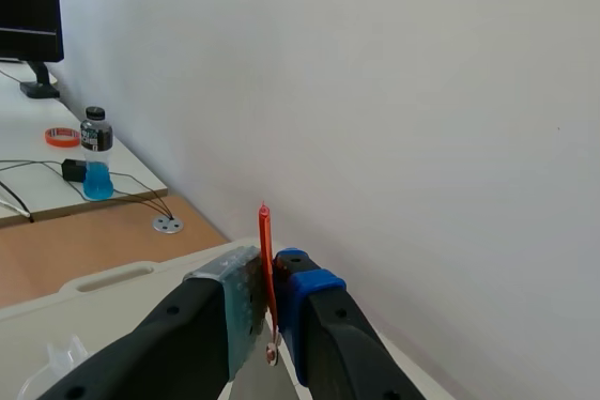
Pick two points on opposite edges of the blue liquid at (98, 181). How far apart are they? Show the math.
True size ≈ 9.2 cm
Edges: (98, 162), (98, 199)
Apparent size = 199 - 162 = 37 px
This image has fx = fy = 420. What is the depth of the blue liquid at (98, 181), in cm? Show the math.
Depth = focal length * true size / apparent size = 420 * 9.2 / 37 = 104.4 cm
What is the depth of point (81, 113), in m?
1.402
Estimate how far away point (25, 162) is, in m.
1.073
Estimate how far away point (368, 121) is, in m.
0.686
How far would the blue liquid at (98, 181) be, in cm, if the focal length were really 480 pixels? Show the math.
Depth = focal length * true size / apparent size = 480 * 9.2 / 37 = 119.4 cm
